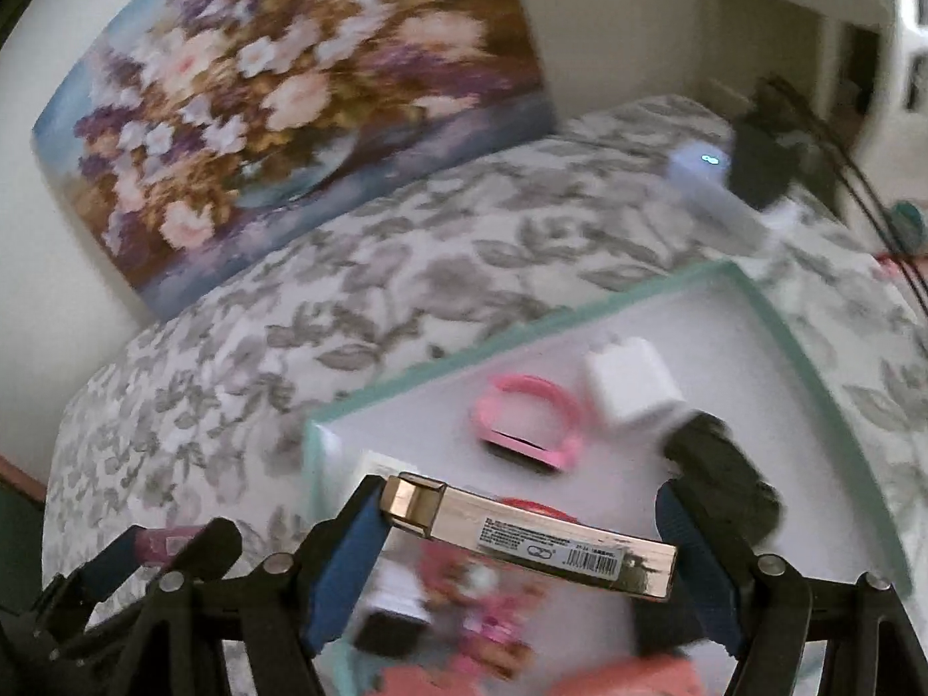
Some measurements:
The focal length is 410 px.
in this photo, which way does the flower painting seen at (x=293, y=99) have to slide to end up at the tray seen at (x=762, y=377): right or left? right
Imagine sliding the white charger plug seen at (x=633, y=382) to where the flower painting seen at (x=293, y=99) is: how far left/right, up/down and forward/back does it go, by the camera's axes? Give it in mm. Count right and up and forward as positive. [-286, 276, 90]
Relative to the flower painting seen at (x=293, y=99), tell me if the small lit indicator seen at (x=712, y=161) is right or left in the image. right
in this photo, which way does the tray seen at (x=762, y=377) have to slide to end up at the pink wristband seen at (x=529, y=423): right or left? left
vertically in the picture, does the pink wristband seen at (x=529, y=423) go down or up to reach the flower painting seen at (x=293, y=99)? up
